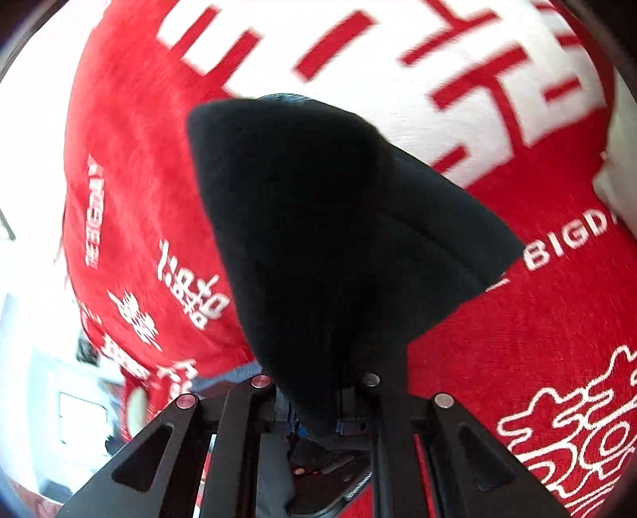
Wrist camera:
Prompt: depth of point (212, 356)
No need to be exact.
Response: It's about 49 centimeters away.

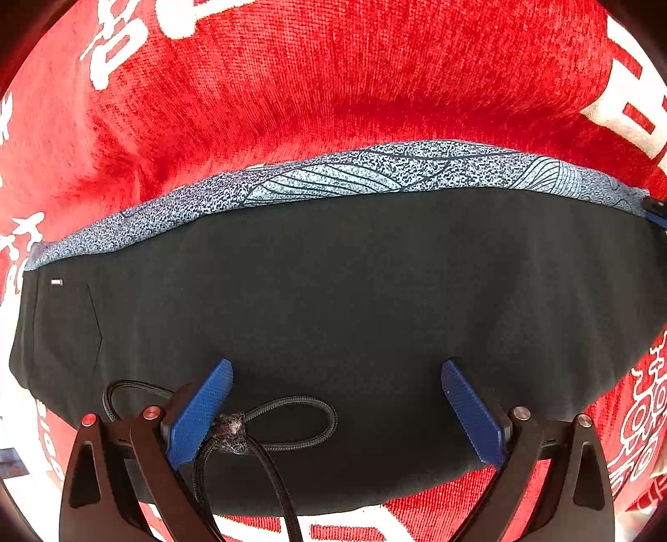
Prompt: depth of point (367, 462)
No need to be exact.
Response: It's about 11 centimeters away.

